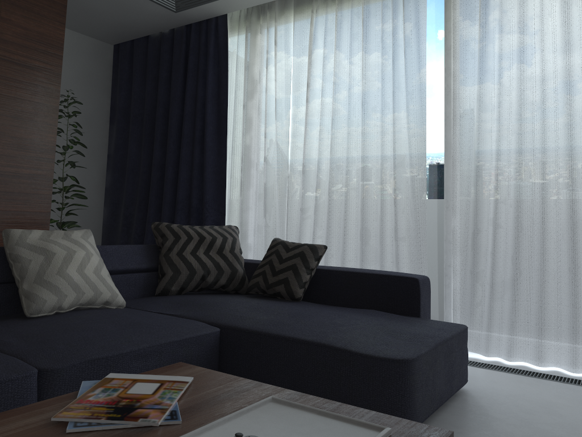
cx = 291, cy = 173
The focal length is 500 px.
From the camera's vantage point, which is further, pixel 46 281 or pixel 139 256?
pixel 139 256

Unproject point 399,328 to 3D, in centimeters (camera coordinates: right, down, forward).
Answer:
(48, 69, 223)

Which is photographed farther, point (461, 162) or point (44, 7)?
point (44, 7)

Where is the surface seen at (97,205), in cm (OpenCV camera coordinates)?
(-194, 32, 503)

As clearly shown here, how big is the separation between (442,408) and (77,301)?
5.50ft

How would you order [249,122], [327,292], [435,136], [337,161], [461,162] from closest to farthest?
1. [327,292]
2. [461,162]
3. [435,136]
4. [337,161]
5. [249,122]

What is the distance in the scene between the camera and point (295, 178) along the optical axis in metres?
3.92

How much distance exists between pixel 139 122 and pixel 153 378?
13.0 ft

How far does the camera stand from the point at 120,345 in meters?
1.82

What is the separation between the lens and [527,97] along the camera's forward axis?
2.96m

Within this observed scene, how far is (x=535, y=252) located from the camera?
289cm

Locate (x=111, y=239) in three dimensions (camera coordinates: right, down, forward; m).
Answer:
(-1.79, 0.65, 4.99)

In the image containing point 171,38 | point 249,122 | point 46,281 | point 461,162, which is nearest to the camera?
point 46,281

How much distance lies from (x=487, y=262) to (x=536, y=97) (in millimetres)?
1021

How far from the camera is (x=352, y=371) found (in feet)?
6.16

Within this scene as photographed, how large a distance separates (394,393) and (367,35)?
257 centimetres

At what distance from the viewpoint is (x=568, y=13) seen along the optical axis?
2.86m

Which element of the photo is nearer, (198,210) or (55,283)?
(55,283)

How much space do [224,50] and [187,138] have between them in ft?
2.76

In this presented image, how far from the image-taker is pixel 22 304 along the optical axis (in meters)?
2.16

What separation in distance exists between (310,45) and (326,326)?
238cm

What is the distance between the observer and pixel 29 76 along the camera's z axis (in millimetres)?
3442

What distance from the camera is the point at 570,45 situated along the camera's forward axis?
2.84 metres
